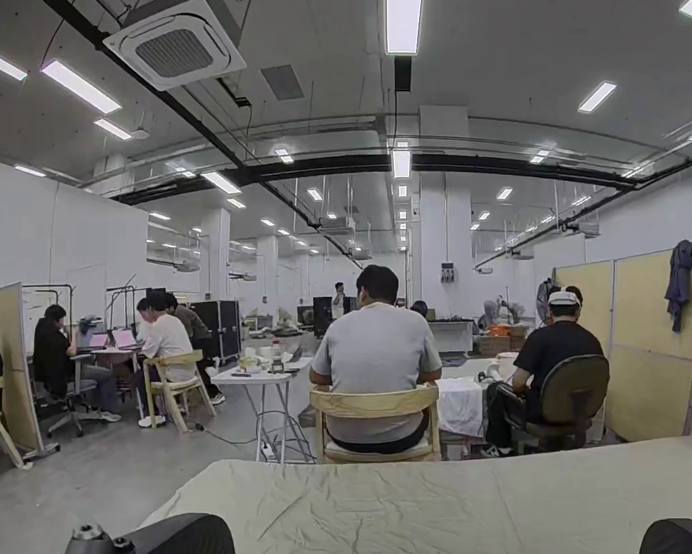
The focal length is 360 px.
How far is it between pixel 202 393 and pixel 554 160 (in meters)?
7.341

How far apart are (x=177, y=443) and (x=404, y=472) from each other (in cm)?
238.5

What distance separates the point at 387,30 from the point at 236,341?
20.391 ft

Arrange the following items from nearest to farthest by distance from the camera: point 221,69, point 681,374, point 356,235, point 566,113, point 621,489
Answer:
point 621,489
point 681,374
point 221,69
point 566,113
point 356,235

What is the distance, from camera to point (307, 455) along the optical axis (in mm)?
2120

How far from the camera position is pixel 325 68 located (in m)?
5.829

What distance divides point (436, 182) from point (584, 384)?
19.883 ft

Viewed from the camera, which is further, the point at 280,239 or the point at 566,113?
the point at 280,239

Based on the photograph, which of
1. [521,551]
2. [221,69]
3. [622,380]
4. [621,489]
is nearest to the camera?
[521,551]

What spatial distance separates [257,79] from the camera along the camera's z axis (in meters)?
6.209

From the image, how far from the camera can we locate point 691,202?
491.9 centimetres

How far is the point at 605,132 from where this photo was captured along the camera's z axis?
619.2 cm

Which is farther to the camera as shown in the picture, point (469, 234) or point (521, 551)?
point (469, 234)

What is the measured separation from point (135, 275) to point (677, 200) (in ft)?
35.824

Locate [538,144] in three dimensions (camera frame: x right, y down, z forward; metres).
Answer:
(3.894, -3.031, 6.634)

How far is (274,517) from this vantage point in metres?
0.811

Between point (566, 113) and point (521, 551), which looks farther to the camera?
point (566, 113)

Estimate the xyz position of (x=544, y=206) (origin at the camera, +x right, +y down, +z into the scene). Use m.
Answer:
(4.805, -1.961, 7.921)

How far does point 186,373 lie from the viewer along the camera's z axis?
3161 millimetres

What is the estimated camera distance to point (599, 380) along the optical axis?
1.422m

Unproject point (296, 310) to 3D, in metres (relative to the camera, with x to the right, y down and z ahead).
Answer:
(-1.174, 0.751, 8.410)

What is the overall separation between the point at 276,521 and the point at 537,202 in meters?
8.977

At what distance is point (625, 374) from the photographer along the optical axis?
6.133 ft
